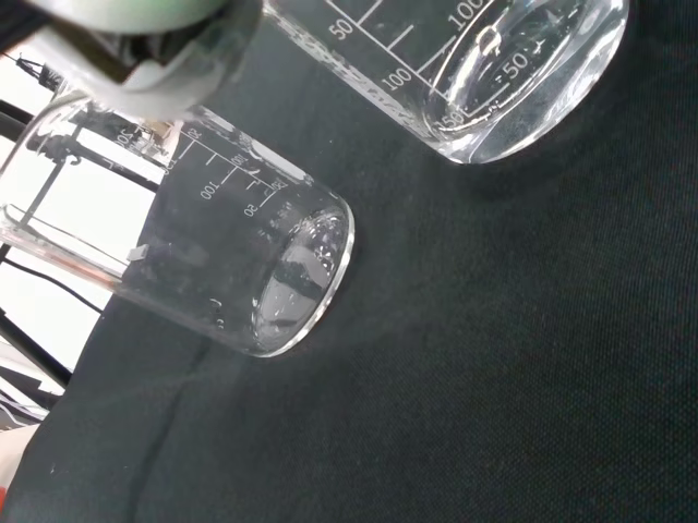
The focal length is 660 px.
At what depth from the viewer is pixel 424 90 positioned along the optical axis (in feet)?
0.511

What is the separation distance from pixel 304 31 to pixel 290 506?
0.381ft

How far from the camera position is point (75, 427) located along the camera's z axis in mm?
376

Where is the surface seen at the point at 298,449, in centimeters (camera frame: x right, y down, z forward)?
(-1.5, 5.1, 18.1)

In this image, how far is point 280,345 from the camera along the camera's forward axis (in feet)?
0.702

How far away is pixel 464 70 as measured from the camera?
15.1 cm

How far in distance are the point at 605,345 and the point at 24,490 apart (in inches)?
15.24

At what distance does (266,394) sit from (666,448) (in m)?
0.134

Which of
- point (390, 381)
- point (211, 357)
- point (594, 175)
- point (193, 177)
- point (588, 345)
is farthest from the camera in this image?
point (211, 357)

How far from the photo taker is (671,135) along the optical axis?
0.130 meters

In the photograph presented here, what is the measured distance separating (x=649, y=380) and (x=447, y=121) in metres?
0.080

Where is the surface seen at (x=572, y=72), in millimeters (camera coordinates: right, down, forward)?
(50, -43, 153)

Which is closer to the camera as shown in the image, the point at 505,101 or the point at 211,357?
the point at 505,101

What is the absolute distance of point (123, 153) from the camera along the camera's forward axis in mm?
178

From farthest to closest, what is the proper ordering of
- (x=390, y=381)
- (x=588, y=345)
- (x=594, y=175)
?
(x=390, y=381) → (x=594, y=175) → (x=588, y=345)

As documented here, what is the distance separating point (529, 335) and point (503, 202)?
0.041 metres

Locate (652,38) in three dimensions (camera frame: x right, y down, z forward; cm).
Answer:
(6.6, -4.9, 14.8)

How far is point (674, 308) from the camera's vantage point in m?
0.111

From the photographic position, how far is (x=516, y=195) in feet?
0.523

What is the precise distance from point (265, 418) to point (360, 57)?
11.2cm

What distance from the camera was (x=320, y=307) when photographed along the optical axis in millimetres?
208

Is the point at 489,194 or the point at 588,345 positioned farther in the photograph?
the point at 489,194

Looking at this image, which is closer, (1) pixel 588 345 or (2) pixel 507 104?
(1) pixel 588 345
